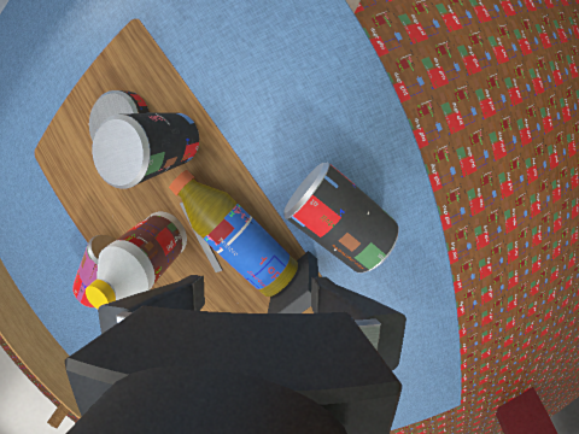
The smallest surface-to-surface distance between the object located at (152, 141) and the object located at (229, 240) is 0.9 cm.
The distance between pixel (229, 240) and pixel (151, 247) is 8.9 cm.
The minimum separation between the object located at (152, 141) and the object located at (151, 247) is 6.8 cm.
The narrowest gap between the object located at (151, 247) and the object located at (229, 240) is 3.3 cm.
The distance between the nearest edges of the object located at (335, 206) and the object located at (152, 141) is 12.4 cm.
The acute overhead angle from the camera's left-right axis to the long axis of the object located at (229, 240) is 47°.
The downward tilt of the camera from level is 69°.
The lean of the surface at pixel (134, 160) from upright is 90°.
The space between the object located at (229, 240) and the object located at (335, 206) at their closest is 3.4 cm.
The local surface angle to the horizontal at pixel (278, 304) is 89°.
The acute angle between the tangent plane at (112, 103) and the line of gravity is 90°.
